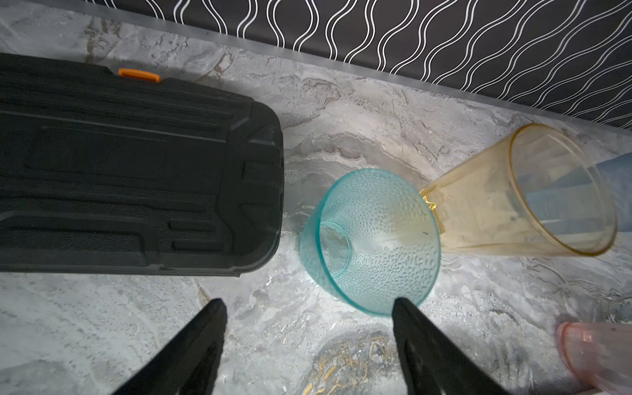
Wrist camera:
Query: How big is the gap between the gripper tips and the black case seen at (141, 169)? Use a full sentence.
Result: The separation between the fingertips and the black case seen at (141, 169) measures 14.6 centimeters.
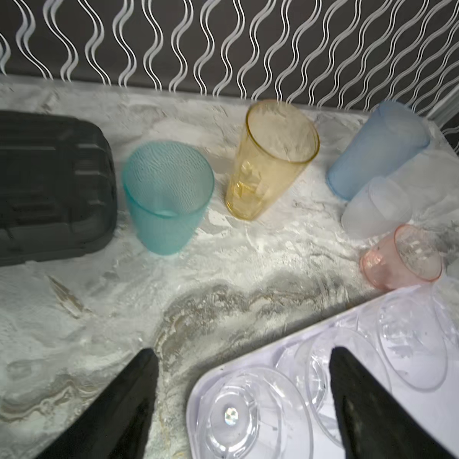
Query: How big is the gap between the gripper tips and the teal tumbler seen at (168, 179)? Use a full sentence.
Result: The separation between the fingertips and the teal tumbler seen at (168, 179) measures 21.4 centimeters.
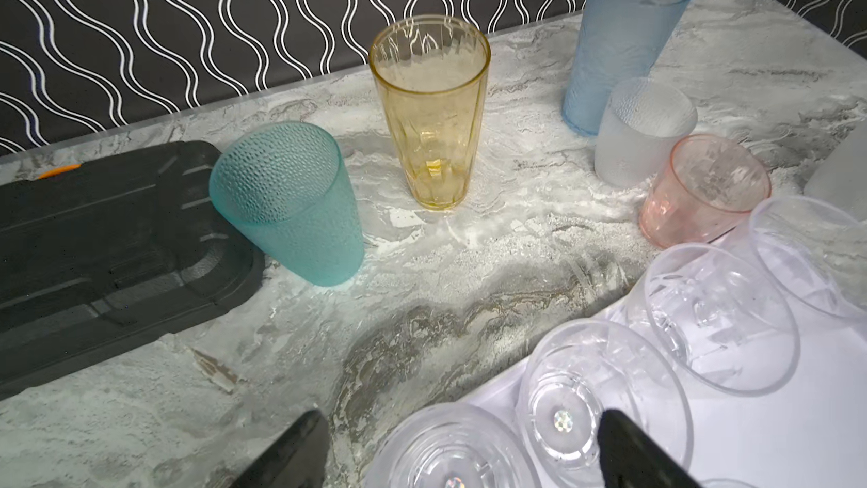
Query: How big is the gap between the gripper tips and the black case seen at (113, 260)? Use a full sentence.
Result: The separation between the fingertips and the black case seen at (113, 260) measures 28.1 centimeters.
